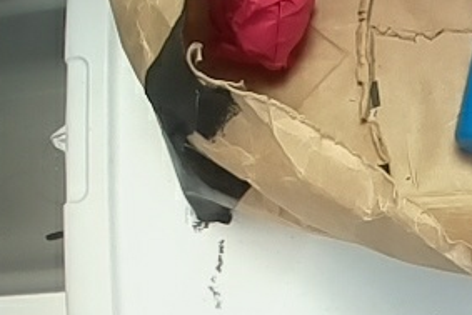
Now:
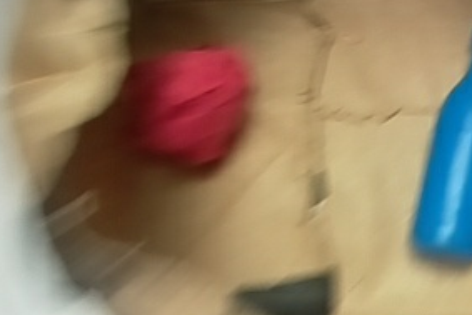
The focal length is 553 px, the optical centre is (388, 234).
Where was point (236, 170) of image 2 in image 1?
[300, 79]
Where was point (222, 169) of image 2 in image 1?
[288, 78]
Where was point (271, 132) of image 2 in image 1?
[331, 46]
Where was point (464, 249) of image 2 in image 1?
out of view
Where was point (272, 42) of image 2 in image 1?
out of view
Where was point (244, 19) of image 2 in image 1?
out of view
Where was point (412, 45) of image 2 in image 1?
out of view
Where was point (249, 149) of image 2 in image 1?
[312, 61]
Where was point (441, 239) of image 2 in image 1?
out of view
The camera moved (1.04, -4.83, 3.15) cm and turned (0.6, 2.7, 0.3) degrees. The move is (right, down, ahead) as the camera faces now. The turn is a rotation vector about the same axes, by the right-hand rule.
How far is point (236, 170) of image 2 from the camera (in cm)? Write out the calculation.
Same point in image 1: (300, 79)
Lens distortion: small
Without the rotation = (300, 79) rotated by (-0.6, -2.7, -0.3) degrees = (273, 84)
Parallax in y = 84 − 170 = -86 px
Pixels from centre = 84 − 234 = -150 px
Depth = (focal length × move down − pixels from centre × move ahead) / parallax = (553 × (-4.83) − (-150) × 3.15) / (-86) = (-2670.99 − (-472.5)) / (-86) = -2198.49 / (-86) = 25.6 cm
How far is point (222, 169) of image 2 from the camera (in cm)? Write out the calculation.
Same point in image 1: (288, 78)
Lens distortion: small
Without the rotation = (288, 78) rotated by (-0.6, -2.7, -0.3) degrees = (260, 83)
Parallax in y = 83 − 169 = -86 px
Pixels from centre = 83 − 234 = -151 px
Depth = (focal length × move down − pixels from centre × move ahead) / parallax = (553 × (-4.83) − (-151) × 3.15) / (-86) = (-2670.99 − (-475.65)) / (-86) = -2195.34 / (-86) = 25.5 cm
